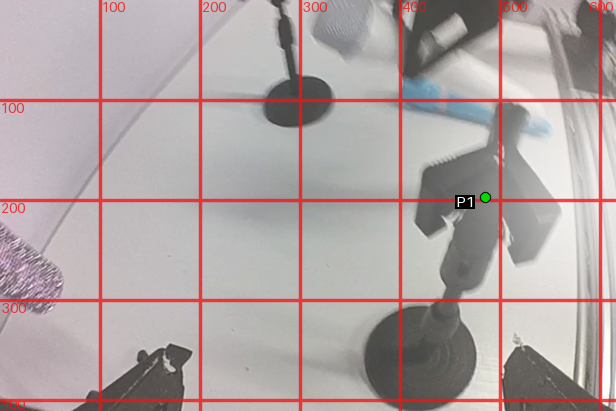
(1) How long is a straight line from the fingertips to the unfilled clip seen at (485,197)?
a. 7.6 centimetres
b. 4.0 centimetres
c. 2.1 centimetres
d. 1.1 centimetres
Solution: a.
